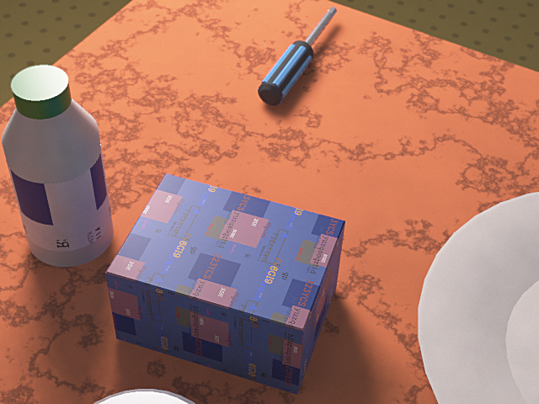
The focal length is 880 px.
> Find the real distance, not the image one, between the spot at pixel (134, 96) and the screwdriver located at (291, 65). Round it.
approx. 12 cm
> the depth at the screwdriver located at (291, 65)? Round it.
approx. 65 cm
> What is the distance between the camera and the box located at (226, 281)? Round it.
approx. 46 cm
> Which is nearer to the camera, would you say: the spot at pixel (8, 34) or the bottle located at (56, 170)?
the bottle located at (56, 170)
